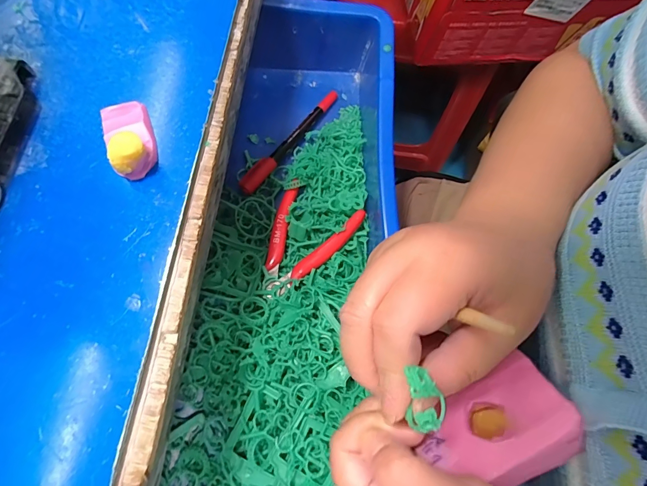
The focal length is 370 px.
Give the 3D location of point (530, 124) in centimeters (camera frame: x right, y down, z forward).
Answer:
(13.6, -7.9, 25.5)

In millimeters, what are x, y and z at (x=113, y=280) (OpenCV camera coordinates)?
(-105, 18, 177)

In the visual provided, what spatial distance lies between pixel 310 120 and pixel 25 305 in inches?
10.82

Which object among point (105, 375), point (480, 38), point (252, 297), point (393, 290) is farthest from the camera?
point (480, 38)

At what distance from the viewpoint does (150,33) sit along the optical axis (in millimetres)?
217

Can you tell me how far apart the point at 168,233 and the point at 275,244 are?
0.143 metres

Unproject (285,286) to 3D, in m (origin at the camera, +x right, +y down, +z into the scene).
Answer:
(-0.034, 0.037, 0.311)

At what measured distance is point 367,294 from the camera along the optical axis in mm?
151

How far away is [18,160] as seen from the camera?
191mm

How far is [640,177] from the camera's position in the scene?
188 mm

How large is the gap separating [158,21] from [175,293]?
0.549ft

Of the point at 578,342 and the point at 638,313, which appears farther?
the point at 578,342

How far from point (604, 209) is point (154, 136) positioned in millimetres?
237

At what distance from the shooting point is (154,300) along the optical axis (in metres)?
0.177

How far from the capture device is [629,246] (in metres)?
0.178

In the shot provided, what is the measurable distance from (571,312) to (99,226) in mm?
246

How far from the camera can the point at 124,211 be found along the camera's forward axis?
0.187 metres

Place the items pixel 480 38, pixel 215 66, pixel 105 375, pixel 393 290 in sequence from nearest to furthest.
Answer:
pixel 393 290 → pixel 105 375 → pixel 215 66 → pixel 480 38

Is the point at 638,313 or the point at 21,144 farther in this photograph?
the point at 21,144

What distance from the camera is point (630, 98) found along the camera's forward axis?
23.5cm

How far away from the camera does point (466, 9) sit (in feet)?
1.574

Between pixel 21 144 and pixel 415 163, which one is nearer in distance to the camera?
pixel 21 144

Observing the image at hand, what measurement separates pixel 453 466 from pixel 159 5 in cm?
30.1
